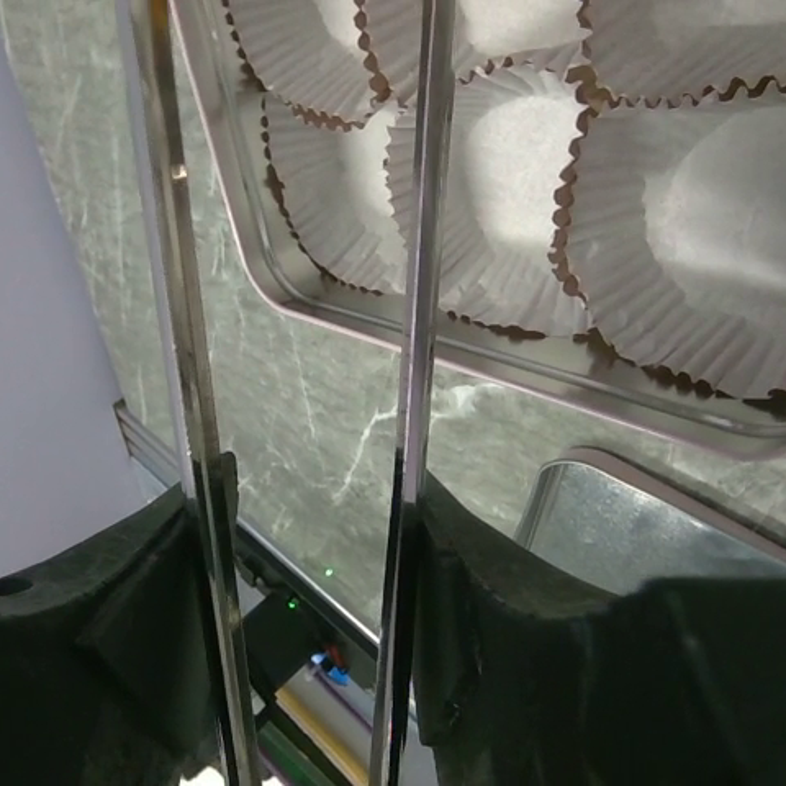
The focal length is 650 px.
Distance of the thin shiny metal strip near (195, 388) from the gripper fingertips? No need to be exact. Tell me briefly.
About 6 cm straight-line.
